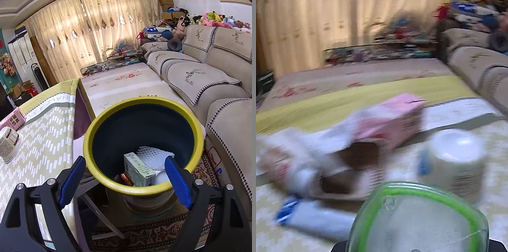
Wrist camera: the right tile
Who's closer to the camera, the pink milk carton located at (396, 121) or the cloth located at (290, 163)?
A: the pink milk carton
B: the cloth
B
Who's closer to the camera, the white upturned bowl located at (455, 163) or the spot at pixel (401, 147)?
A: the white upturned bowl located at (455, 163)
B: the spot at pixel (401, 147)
A
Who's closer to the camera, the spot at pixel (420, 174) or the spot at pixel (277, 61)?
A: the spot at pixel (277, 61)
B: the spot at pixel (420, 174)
B
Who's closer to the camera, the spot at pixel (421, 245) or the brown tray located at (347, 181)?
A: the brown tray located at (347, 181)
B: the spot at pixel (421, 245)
B
